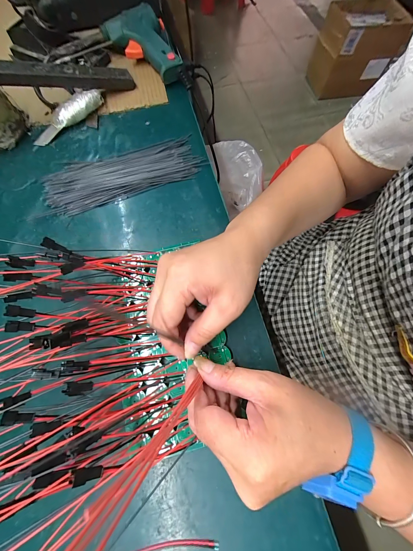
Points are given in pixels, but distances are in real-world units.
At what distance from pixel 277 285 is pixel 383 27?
1768 millimetres

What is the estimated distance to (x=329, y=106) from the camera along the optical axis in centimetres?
133.5

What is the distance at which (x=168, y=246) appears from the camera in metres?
0.276

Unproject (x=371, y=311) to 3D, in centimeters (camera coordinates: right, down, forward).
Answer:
(18.6, 4.1, 26.2)

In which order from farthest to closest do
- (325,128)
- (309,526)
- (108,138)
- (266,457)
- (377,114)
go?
(325,128)
(108,138)
(377,114)
(309,526)
(266,457)

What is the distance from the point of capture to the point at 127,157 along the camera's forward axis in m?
0.327

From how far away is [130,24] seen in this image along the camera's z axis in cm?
37.9

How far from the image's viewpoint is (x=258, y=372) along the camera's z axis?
179mm

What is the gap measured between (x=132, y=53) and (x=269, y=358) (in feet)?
1.686

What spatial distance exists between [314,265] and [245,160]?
1.418 feet

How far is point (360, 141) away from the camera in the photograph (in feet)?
0.789

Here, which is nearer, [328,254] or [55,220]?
[55,220]

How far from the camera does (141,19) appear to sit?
0.383 metres

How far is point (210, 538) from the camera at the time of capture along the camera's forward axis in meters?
0.188

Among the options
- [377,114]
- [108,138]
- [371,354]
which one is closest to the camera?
[377,114]

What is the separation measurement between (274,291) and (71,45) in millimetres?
521

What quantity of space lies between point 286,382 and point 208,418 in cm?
6.2

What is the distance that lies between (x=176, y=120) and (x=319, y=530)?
49.3 centimetres

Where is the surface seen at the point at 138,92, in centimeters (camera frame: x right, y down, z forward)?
(-11.1, -29.9, 37.9)

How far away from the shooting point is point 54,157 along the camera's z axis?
33.9cm

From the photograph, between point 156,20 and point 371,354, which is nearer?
point 371,354

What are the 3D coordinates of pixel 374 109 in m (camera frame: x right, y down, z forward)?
(0.163, -0.161, 0.224)

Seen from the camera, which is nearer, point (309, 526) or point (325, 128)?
point (309, 526)
